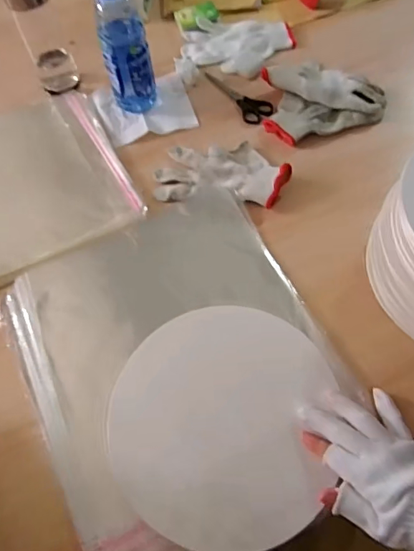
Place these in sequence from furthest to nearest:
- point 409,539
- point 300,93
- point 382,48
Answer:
point 382,48 > point 300,93 > point 409,539

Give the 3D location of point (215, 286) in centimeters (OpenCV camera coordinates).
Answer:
(1.0, 1.2, 58.0)

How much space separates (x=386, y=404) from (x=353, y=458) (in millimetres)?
74

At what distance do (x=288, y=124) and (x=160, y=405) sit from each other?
439 millimetres

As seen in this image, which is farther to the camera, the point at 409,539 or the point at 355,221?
the point at 355,221

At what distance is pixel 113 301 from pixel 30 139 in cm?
37.2

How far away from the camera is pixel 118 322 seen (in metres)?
0.565

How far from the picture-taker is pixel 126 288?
0.590 metres

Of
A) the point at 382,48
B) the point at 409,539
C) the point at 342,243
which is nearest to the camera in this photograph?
the point at 409,539

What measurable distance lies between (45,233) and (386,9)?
28.90 inches

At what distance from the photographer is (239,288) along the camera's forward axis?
57.4 cm

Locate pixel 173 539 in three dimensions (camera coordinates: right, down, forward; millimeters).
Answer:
(-32, 243, 461)

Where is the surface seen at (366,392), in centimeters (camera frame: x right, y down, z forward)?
(16.9, 12.2, 51.2)

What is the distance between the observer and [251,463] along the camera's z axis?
49.0cm

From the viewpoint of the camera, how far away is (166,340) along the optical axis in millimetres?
546

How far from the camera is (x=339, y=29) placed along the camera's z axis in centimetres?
83.3

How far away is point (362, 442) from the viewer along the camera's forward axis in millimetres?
456

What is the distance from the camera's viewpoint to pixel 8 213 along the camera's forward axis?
71.5 cm

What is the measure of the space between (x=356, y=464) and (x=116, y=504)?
0.232 m

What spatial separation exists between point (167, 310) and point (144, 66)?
382mm

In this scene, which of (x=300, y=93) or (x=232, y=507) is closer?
(x=232, y=507)

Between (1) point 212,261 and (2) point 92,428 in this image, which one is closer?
(2) point 92,428

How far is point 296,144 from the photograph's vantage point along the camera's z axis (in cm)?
68.1
